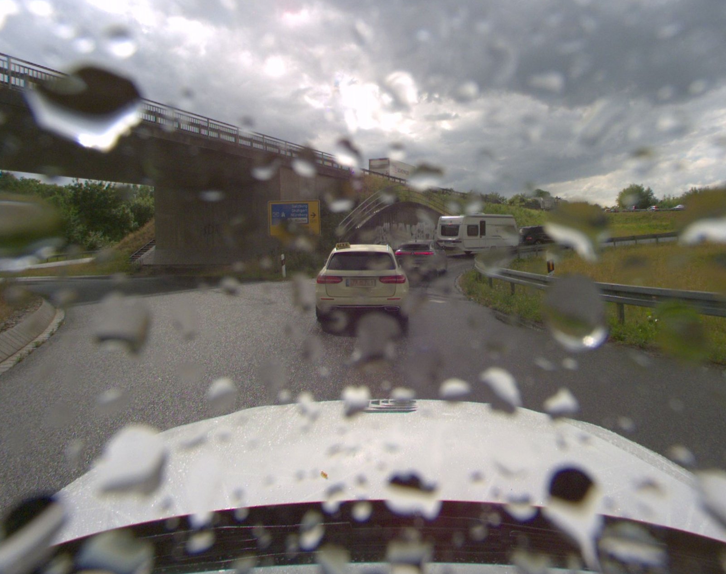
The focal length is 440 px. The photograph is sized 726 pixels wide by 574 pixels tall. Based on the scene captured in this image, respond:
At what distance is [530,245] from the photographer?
24749 mm

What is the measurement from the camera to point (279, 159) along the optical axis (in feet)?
86.5

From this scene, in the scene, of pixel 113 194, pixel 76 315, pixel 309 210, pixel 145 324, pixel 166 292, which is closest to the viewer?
pixel 145 324

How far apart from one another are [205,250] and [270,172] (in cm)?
721

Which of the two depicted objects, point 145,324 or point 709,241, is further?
point 709,241

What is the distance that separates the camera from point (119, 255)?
33.0 metres

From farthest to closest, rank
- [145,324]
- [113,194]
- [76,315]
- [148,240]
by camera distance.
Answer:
[113,194] → [148,240] → [76,315] → [145,324]

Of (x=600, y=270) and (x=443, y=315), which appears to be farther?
(x=600, y=270)

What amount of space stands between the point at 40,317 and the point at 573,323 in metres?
9.61

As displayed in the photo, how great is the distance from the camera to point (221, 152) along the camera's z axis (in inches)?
876

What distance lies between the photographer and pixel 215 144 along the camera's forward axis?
21.8m

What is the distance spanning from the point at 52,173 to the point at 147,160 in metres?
7.13

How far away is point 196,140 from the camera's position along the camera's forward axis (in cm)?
2064

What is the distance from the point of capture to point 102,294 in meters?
14.2

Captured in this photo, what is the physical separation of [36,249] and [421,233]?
2181 inches

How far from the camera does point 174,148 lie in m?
20.3

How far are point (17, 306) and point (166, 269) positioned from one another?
68.3ft

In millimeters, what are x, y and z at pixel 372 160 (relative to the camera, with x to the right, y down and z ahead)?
(1073, -13728, 46705)

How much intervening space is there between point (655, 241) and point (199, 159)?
30318 millimetres

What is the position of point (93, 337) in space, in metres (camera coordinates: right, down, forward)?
(-4.44, 0.78, 7.53)

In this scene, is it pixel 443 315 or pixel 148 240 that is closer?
pixel 443 315

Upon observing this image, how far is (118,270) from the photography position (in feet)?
99.0

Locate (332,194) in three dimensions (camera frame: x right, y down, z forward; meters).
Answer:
(-2.18, -6.64, 31.34)
